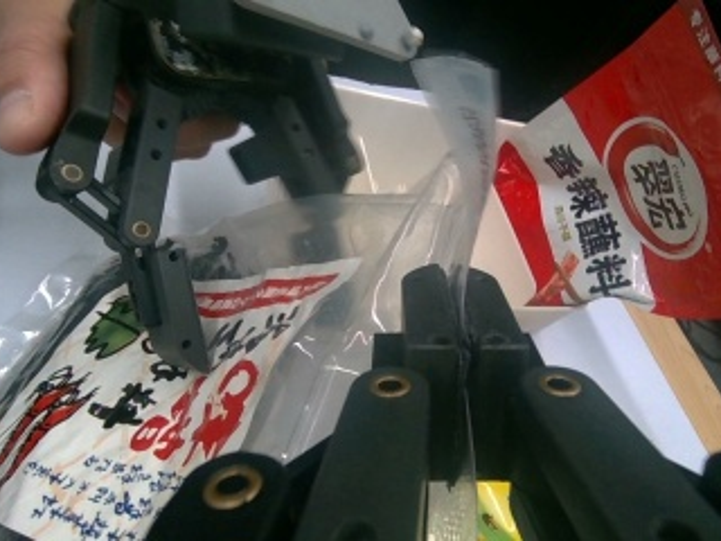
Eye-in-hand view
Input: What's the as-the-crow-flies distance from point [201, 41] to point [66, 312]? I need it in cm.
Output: 17.7cm
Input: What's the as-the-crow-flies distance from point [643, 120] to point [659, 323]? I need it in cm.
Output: 28.2cm
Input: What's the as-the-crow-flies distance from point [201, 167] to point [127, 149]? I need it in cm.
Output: 20.0cm
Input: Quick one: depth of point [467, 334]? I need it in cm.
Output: 8.1cm
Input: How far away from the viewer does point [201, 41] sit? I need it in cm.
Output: 16.0cm
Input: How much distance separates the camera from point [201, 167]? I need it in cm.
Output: 35.2cm
